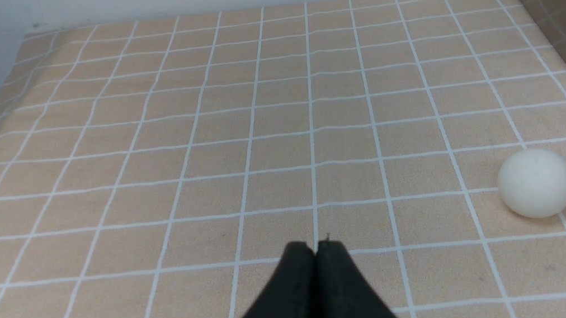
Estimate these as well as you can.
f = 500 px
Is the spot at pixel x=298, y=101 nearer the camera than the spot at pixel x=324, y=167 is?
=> no
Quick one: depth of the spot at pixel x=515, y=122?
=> 13.8 inches
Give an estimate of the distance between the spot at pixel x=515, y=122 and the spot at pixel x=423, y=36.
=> 5.5 inches
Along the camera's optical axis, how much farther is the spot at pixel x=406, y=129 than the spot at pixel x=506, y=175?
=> 3.3 inches
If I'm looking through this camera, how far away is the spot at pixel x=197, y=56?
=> 19.2 inches
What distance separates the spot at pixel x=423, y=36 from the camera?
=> 17.9 inches
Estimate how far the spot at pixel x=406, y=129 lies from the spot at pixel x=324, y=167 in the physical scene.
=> 2.7 inches
